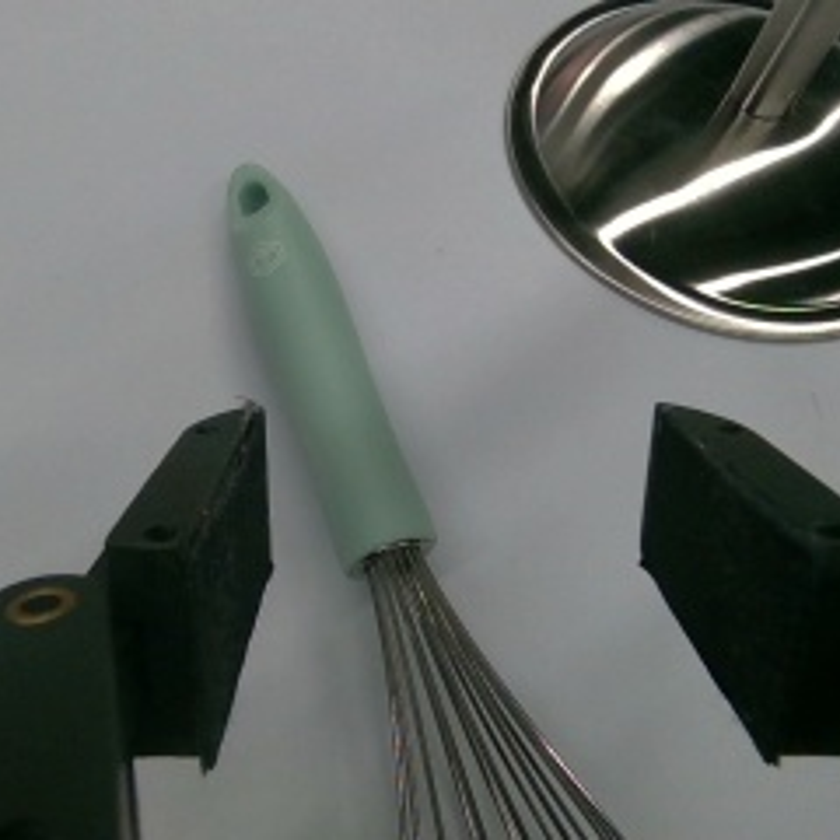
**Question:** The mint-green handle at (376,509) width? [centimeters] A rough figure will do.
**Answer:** 2 cm

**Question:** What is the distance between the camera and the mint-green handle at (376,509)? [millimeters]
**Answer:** 163 mm

